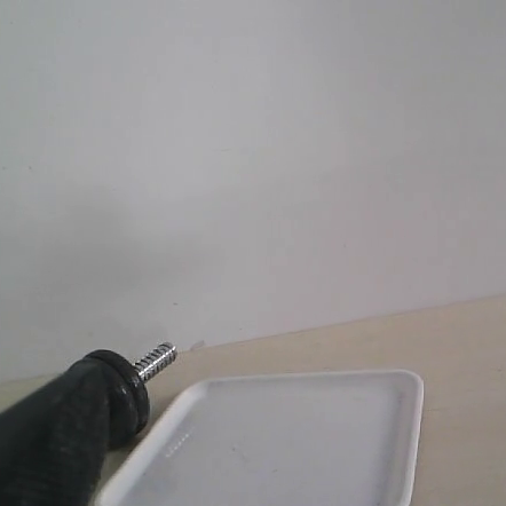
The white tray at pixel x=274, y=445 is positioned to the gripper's left.
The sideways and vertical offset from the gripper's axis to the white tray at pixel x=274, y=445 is 0.04 metres left and 0.27 metres down.
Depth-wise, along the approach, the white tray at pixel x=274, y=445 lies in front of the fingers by 0.31 metres.
